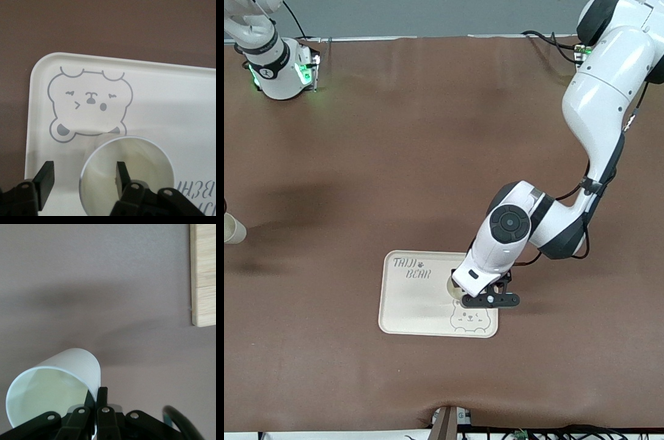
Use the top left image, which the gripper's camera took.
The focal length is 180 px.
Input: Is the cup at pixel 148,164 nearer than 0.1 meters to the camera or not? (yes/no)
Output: no
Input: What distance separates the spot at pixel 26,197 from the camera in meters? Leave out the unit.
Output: 0.095
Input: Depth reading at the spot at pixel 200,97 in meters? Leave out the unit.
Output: 0.239
